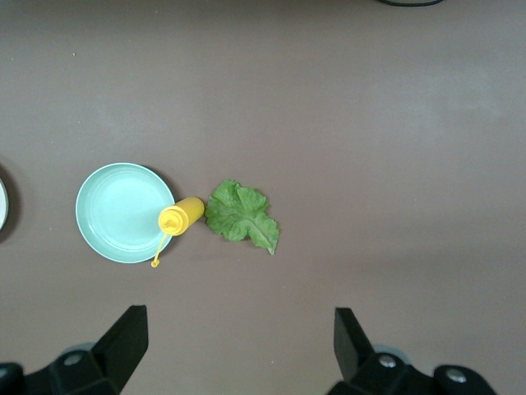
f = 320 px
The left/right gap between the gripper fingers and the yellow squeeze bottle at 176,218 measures 12.1 centimeters left.
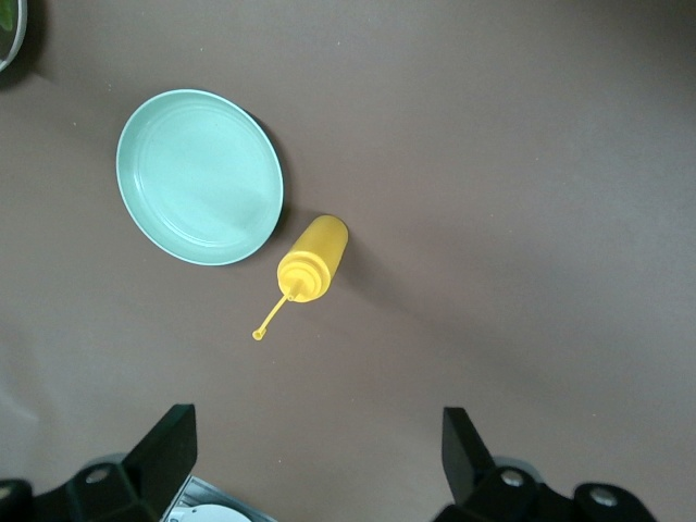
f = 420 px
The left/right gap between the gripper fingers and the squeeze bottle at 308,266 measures 2.4 centimeters left.
